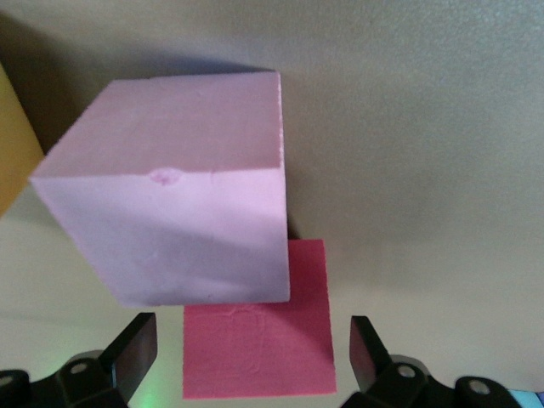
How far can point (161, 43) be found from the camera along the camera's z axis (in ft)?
0.374

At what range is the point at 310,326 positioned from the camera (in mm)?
135

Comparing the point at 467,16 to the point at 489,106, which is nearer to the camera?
the point at 467,16

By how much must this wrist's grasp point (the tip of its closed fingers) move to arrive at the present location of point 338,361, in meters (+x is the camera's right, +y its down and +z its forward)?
(0.071, 0.083, 0.145)

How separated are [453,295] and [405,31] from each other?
192mm

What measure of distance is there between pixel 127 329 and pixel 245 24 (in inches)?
4.83

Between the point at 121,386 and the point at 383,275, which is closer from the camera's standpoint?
the point at 121,386

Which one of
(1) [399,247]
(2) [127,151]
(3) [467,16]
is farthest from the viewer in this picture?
(1) [399,247]

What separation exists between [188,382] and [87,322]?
15.9 centimetres

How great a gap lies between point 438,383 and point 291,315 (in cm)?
5.7

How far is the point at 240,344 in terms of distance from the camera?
13.1 centimetres

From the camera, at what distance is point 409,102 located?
131 millimetres

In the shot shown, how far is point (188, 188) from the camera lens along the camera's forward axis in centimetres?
8.0

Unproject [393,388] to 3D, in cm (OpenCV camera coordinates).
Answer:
(3.5, 5.3, 9.6)

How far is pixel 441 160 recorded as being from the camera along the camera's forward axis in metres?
0.152

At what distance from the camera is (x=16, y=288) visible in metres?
0.211

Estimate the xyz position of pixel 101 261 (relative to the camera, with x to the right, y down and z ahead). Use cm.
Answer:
(-5.2, 1.6, 9.8)

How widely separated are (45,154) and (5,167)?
2.4 centimetres

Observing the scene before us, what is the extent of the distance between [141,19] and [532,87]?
0.148 m

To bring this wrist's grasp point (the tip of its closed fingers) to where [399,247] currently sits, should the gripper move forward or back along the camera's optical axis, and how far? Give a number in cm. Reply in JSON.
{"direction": "forward", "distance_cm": 3.0}

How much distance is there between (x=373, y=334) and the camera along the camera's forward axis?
131mm

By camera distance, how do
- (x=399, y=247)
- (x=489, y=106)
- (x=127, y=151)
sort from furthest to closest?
(x=399, y=247), (x=489, y=106), (x=127, y=151)

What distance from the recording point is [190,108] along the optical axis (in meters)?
0.103

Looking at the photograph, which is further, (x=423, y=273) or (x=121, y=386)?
(x=423, y=273)

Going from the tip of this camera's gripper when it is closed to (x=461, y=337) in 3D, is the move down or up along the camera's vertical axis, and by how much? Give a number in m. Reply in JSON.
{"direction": "down", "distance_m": 0.050}

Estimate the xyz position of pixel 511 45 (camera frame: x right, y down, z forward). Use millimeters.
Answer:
(85, -58, 118)

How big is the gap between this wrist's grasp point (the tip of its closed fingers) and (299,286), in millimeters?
42
